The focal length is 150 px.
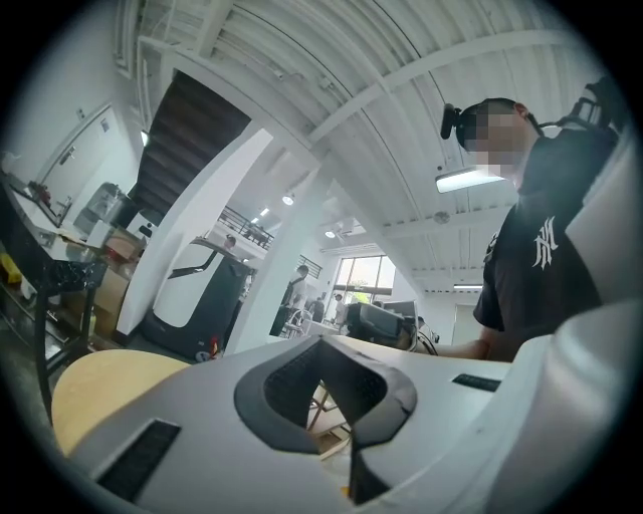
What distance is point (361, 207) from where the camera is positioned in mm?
2111

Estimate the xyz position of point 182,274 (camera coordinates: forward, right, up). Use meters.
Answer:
(1.027, -1.198, -0.144)

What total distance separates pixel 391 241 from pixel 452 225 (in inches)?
44.96

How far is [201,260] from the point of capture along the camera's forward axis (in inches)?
45.03

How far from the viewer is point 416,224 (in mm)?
2190

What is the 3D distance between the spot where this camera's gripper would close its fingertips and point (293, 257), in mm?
1177

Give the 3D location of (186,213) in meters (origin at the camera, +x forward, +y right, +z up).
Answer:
(0.953, -1.089, 0.358)

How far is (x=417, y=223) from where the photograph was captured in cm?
218.3

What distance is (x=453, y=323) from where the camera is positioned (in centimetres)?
373.6

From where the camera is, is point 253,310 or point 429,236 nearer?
point 253,310

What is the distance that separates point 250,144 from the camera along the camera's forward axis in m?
1.404

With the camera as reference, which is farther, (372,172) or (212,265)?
(372,172)

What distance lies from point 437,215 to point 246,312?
7.270ft

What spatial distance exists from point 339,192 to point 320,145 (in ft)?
2.106

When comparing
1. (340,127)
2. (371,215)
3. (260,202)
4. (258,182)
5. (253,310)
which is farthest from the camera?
(260,202)

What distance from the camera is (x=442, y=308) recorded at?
13.732 feet

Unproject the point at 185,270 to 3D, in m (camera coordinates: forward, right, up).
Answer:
(1.048, -1.180, -0.110)

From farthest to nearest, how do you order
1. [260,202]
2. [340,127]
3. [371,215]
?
[260,202], [371,215], [340,127]

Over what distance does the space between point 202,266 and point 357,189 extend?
206.6cm

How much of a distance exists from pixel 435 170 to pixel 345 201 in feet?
4.015

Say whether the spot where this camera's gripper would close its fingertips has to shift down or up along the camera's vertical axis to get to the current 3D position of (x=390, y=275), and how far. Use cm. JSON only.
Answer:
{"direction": "down", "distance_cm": 71.8}

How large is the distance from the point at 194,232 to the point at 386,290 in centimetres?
644.7

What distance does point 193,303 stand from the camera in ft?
3.426

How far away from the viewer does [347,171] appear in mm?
1849

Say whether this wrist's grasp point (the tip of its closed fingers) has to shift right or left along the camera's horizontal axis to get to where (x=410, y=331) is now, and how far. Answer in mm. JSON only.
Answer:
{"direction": "right", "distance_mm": 137}

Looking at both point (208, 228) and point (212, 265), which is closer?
point (212, 265)

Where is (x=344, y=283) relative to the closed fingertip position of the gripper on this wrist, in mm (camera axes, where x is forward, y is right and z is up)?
(7465, 1099, -1259)
